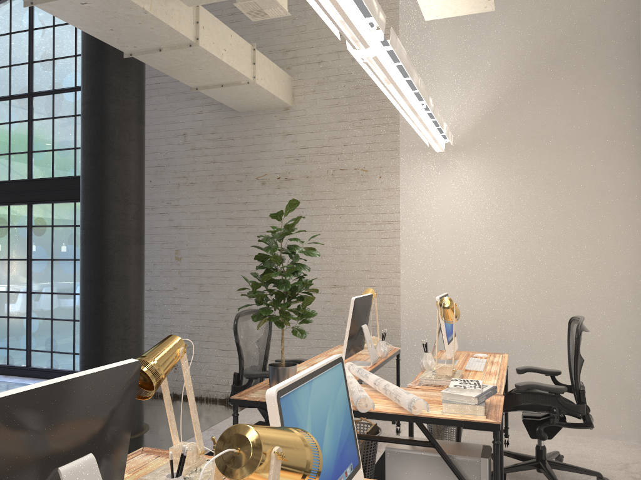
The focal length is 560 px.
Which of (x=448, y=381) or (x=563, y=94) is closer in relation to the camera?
(x=448, y=381)

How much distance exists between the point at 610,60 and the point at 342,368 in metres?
4.23

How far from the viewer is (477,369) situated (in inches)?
144

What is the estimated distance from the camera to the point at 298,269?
3.08m

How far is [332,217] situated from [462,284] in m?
1.38

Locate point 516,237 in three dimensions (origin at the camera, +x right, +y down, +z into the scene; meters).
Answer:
(1.70, -0.09, 4.81)

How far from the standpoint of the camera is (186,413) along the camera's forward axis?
5345mm

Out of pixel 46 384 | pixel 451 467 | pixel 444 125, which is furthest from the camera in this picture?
pixel 444 125

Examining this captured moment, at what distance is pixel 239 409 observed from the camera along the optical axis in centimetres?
550

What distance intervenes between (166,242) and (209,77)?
6.82 feet

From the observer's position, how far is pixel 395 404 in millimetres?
2809

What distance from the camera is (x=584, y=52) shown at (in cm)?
464

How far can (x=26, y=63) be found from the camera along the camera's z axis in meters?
7.16

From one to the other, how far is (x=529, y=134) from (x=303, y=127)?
2.11 metres

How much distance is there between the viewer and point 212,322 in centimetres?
581

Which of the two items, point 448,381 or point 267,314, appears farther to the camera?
point 448,381

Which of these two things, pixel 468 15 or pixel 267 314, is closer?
pixel 267 314

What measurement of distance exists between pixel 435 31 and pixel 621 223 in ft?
7.66

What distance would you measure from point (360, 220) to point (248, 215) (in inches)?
46.9

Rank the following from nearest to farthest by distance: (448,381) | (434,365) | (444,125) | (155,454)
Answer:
1. (155,454)
2. (448,381)
3. (434,365)
4. (444,125)

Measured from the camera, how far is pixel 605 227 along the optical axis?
457 cm

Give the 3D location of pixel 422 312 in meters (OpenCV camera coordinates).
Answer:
(0.93, 0.59, 5.07)

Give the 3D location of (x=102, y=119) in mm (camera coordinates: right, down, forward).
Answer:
(-1799, -1073, 4592)
